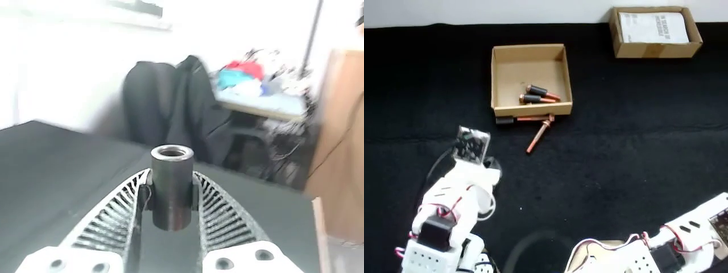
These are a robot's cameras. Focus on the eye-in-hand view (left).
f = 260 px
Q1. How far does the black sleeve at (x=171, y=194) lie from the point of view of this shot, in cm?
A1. 11.9 cm, roughly.

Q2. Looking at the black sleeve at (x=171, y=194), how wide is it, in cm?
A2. 1.9 cm

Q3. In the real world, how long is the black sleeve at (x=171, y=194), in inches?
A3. Somewhere around 1.6 in.

